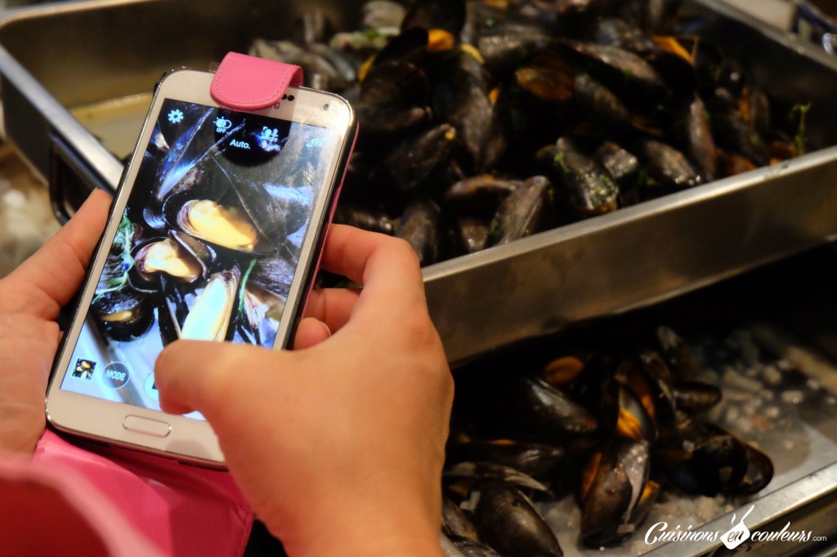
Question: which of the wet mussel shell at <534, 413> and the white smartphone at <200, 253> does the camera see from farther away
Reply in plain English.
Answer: I think the wet mussel shell.

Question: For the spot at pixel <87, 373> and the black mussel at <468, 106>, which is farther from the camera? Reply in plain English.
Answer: the black mussel at <468, 106>

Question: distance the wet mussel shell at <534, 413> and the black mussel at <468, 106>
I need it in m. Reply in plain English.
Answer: Roughly 0.172 meters in a straight line.

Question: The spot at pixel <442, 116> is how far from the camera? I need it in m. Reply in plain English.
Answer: 0.552 meters, roughly.

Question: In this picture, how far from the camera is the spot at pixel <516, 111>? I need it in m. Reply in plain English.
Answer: Looks like 0.567 meters.

